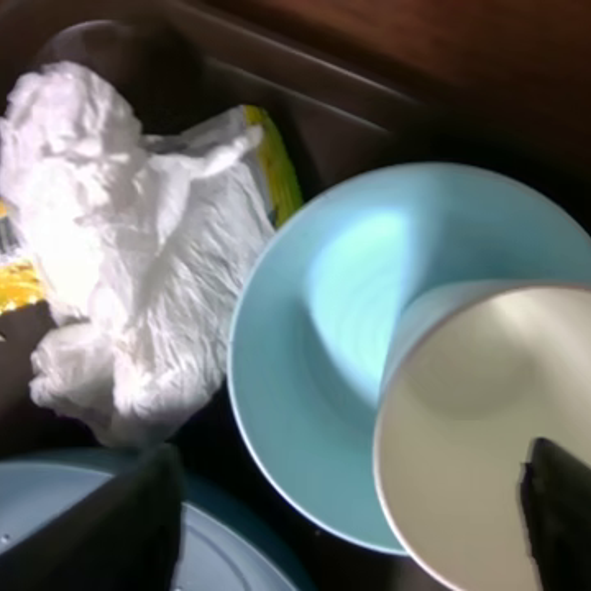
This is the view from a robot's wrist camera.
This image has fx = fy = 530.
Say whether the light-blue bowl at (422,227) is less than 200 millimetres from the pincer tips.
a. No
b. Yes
b

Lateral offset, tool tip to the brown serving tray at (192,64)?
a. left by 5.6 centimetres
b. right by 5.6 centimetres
a

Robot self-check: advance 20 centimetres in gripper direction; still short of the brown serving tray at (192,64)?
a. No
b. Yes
a

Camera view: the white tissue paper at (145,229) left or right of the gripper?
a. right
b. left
b

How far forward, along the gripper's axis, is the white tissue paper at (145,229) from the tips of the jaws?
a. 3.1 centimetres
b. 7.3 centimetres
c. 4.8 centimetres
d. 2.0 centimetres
b

